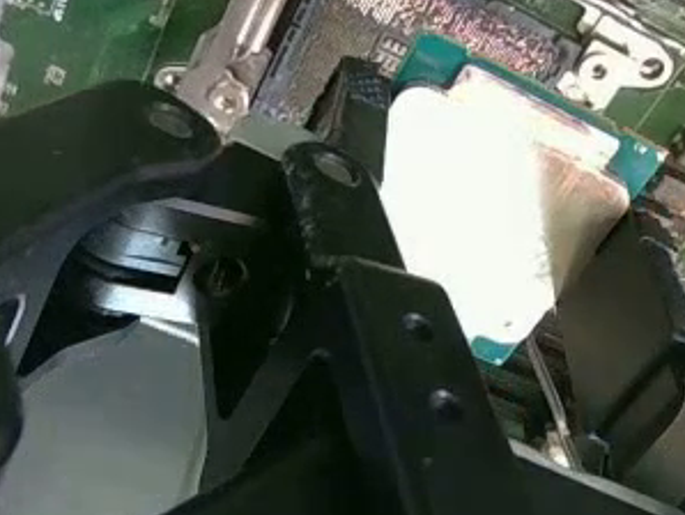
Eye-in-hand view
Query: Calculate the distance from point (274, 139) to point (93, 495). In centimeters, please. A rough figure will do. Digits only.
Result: 11
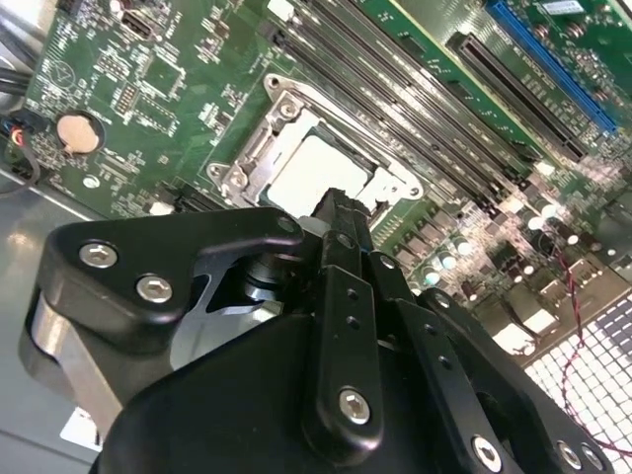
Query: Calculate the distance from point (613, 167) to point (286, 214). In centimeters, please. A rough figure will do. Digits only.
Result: 20
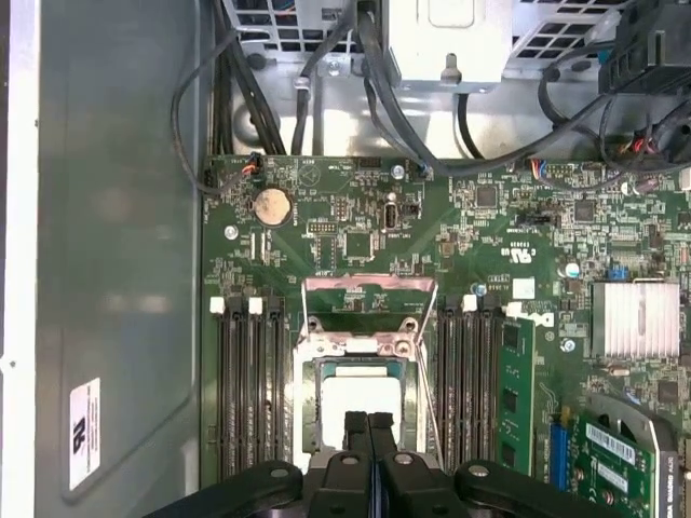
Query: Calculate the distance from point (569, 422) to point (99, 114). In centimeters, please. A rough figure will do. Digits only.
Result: 26
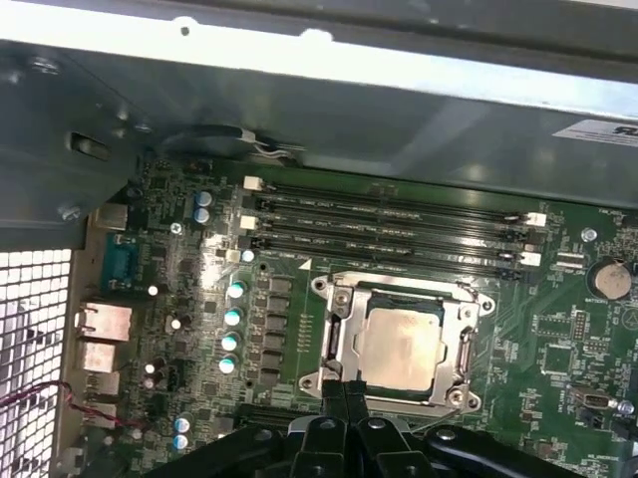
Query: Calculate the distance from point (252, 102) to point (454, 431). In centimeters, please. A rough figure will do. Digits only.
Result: 12
